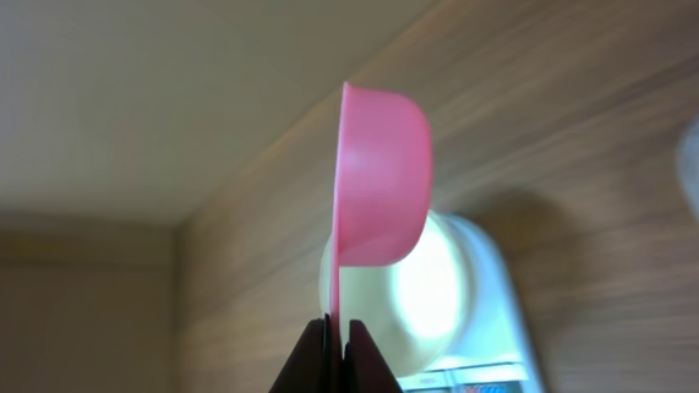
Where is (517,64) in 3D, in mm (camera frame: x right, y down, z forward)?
(175, -138, 416)

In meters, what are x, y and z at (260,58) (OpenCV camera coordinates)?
(-0.123, -0.191, 0.541)

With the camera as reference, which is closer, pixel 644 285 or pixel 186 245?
pixel 644 285

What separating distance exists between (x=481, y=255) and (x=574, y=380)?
12.6 centimetres

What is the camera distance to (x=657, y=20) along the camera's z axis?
33.2 centimetres

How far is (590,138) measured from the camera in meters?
0.36

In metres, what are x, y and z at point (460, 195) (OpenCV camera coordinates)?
(0.123, -0.001, 0.444)

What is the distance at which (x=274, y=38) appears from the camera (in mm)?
514

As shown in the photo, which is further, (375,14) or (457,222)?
(375,14)

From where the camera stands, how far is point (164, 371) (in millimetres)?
927

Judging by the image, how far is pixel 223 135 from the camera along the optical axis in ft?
2.28

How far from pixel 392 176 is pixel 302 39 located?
477 mm

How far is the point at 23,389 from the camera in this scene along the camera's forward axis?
0.75 metres

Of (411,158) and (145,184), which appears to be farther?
(145,184)

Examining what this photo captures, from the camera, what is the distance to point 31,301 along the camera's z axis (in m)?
0.80

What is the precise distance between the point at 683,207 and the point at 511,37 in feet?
0.75

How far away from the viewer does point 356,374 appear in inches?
2.62

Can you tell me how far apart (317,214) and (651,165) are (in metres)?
0.42

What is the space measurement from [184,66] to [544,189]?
465mm

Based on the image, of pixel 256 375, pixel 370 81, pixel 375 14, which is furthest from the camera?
pixel 256 375

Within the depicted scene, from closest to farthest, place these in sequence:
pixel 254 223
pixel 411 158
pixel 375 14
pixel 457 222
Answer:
pixel 411 158 < pixel 457 222 < pixel 375 14 < pixel 254 223

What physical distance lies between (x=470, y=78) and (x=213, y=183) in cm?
60.0

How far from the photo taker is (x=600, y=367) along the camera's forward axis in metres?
0.33
